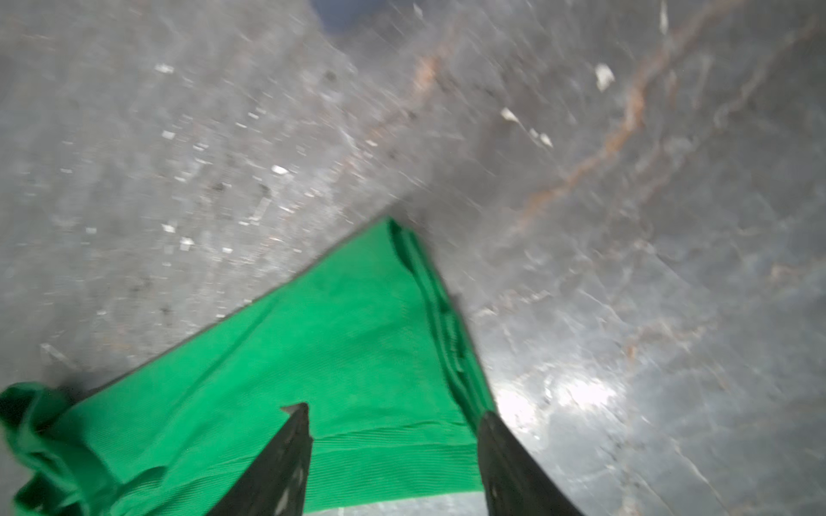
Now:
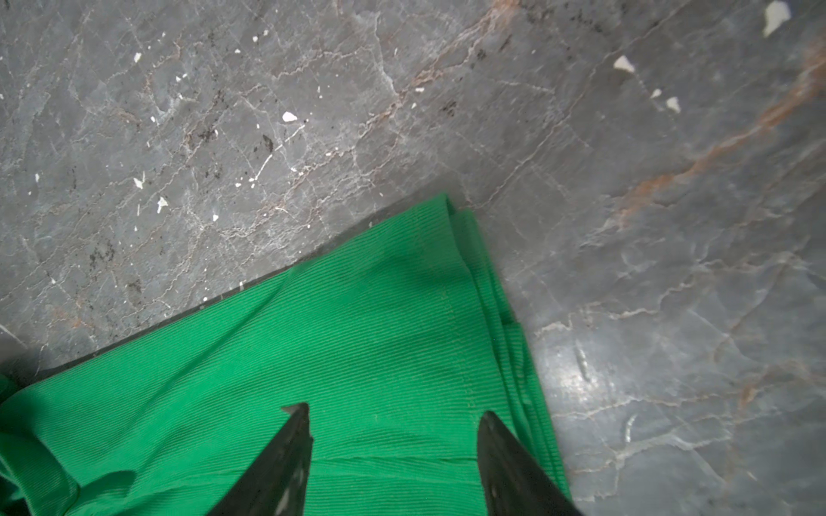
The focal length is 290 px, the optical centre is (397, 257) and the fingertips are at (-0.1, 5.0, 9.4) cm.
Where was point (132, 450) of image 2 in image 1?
[163, 448]
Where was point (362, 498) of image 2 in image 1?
[349, 471]
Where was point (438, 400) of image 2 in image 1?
[397, 377]
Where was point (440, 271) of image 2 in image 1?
[395, 277]
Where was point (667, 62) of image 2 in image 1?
[538, 112]
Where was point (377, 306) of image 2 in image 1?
[349, 307]
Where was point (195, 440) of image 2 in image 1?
[214, 434]
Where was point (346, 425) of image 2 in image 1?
[331, 407]
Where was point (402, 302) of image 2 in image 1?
[367, 302]
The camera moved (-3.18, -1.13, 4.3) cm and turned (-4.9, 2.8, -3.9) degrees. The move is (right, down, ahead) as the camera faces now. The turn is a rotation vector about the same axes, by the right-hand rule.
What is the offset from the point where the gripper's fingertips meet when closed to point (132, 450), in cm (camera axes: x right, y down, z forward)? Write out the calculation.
In image 1: (163, 448)
Lens distortion: small
With the camera's turn undone = (163, 448) rotated by (4.9, -2.8, 3.9) degrees = (139, 405)
Disparity in y = 405 - 450 = -45 px
Pixels from centre = 405 - 257 = 148 px
Depth = (focal length * move down - pixels from centre * move ahead) / disparity = (290 * (-1.13) - 148 * 4.3) / (-45) = (-327.7 - 636.4) / (-45) = -964.1 / (-45) = 21.4 cm
Right of the camera ~ -19.6 cm
Down from the camera ~ 13.4 cm
From the fingertips = (right, down, depth) - fingertips = (-19.6, 13.4, 21.4) - (-0.1, 5.0, 9.4) = (-19.5, 8.4, 12.0) cm
Would closing now pinch that exact spot? no
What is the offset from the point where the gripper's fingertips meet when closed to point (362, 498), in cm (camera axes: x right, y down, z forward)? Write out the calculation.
In image 1: (349, 471)
Lens distortion: small
With the camera's turn undone = (349, 471) rotated by (4.9, -2.8, 3.9) degrees = (324, 433)
Disparity in y = 433 - 498 = -65 px
Pixels from centre = 433 - 257 = 176 px
Depth = (focal length * move down - pixels from centre * move ahead) / disparity = (290 * (-1.13) - 176 * 4.3) / (-65) = (-327.7 - 756.8) / (-65) = -1084.5 / (-65) = 16.7 cm
Right of the camera ~ -2.0 cm
Down from the camera ~ 13.0 cm
From the fingertips = (right, down, depth) - fingertips = (-2.0, 13.0, 16.7) - (-0.1, 5.0, 9.4) = (-1.9, 8.0, 7.3) cm
Would closing now pinch that exact spot? no
